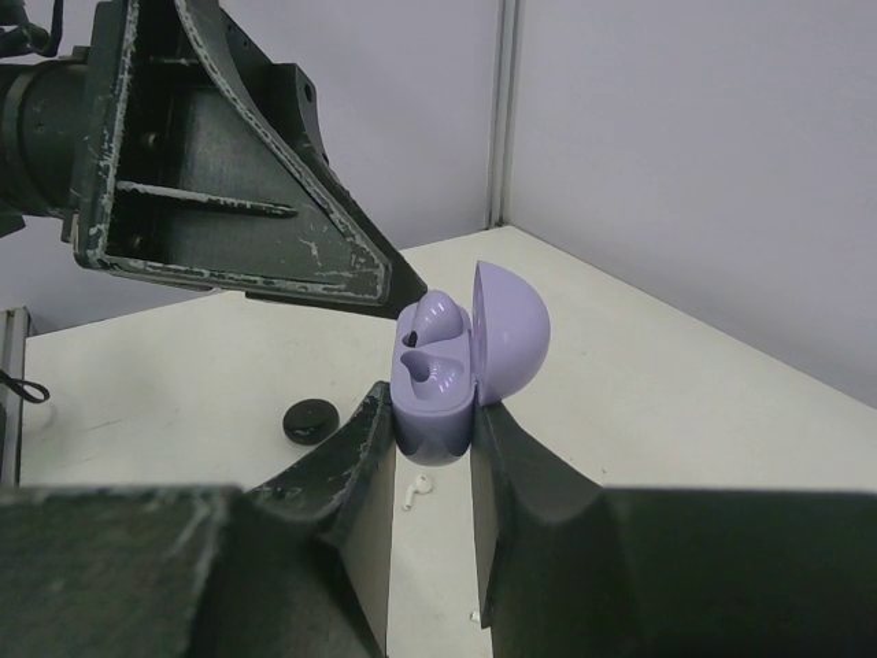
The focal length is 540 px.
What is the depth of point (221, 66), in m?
0.151
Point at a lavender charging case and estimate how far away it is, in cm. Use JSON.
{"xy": [455, 359], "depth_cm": 13.2}
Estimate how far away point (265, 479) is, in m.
0.428
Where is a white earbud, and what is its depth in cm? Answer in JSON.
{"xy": [421, 485], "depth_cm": 42.0}
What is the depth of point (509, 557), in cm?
7.5
